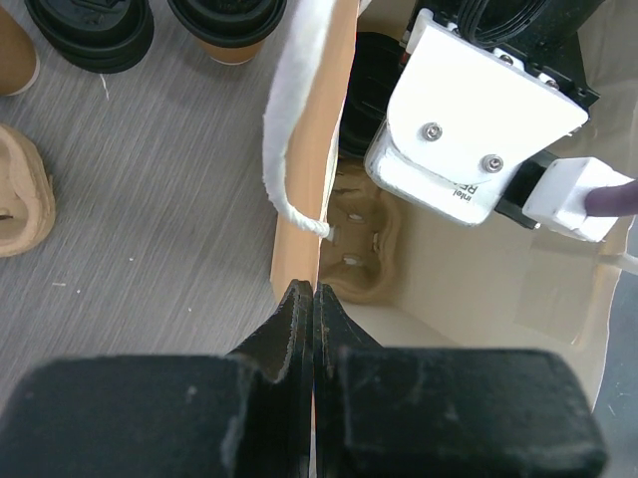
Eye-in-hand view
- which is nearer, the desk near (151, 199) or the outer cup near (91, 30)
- the outer cup
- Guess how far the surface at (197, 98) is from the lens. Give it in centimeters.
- 36.5 cm
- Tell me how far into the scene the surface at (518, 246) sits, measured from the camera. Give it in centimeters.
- 21.2 cm
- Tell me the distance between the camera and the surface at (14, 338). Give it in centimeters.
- 35.5 cm
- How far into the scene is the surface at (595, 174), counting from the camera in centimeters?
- 10.3 cm
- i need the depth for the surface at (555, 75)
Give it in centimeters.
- 15.0 cm
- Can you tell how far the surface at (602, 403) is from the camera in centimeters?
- 48.8 cm
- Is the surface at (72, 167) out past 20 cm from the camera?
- yes
